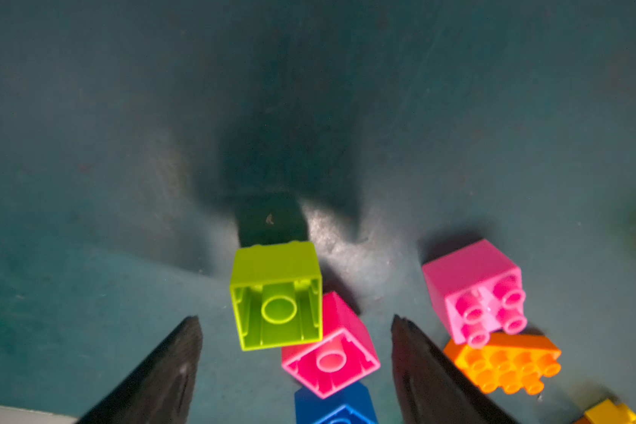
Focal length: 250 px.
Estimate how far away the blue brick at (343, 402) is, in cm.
13.1
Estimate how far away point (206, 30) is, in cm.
7.6
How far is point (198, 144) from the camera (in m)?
0.088
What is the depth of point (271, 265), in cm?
9.2
